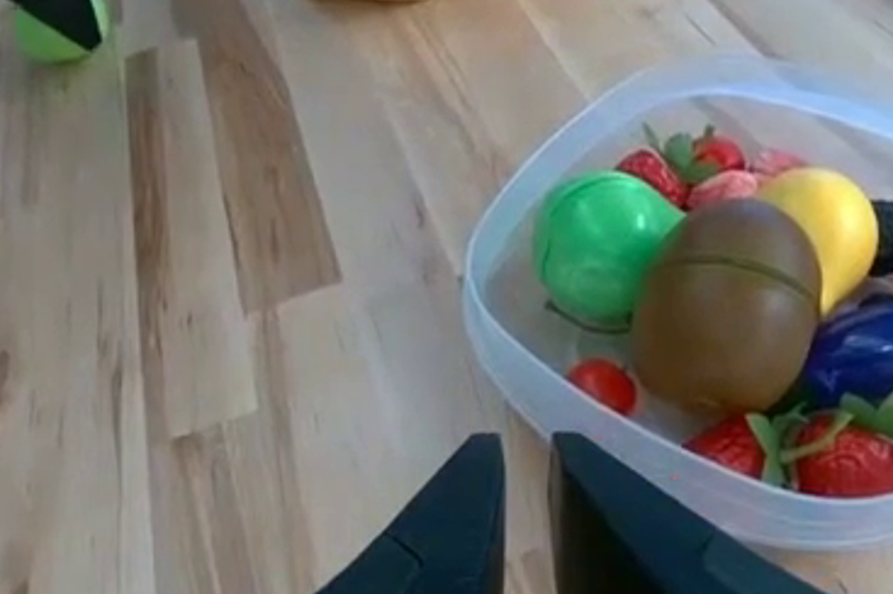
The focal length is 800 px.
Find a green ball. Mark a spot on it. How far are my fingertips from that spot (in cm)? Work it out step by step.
Where the fingertips would meet: at (539, 472), depth ≈ 10.9 cm
Green ball: at (609, 247), depth ≈ 26.1 cm
Ahead = object depth - fingertip depth = 26.1 - 10.9 = 15.2 cm
Right of the fingertips ≈ 3.8 cm
Down from the fingertips ≈ -4.8 cm
Straight-line distance = √(ahead² + right² + down²) = √(15.2² + 3.8² + (-4.8)²) = 16.4 cm
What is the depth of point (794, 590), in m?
0.064
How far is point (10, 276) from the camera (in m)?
0.369
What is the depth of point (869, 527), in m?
0.207
